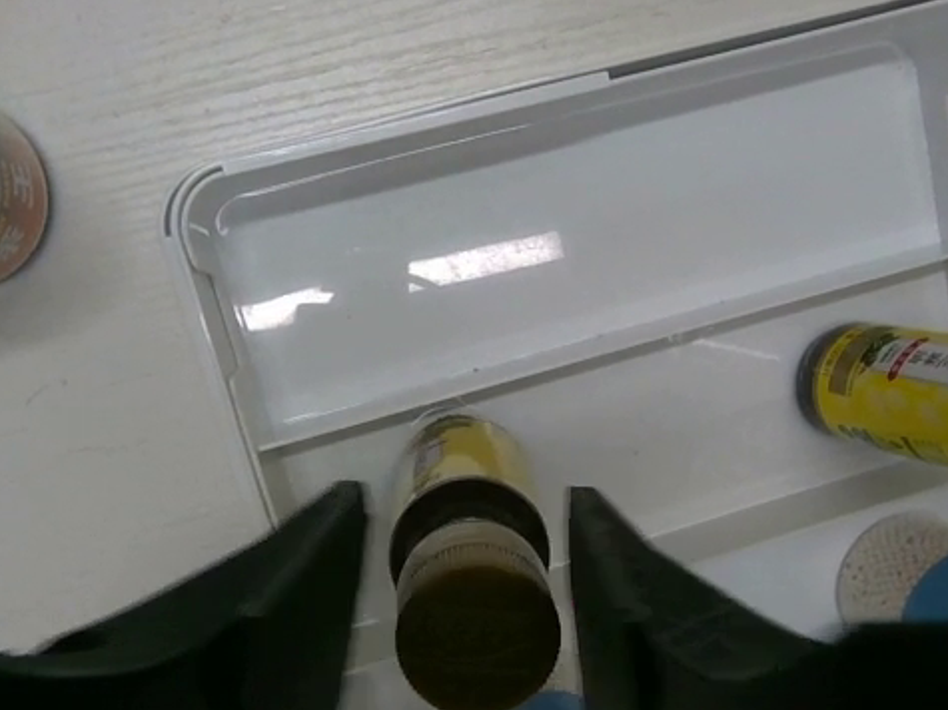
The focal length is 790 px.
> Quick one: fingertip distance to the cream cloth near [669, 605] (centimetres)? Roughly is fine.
Cream cloth not visible
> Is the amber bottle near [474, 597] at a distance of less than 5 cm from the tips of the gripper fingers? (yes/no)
Yes
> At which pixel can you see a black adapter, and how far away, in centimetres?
Not found
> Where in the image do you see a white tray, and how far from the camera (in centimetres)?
[238, 357], 26 cm
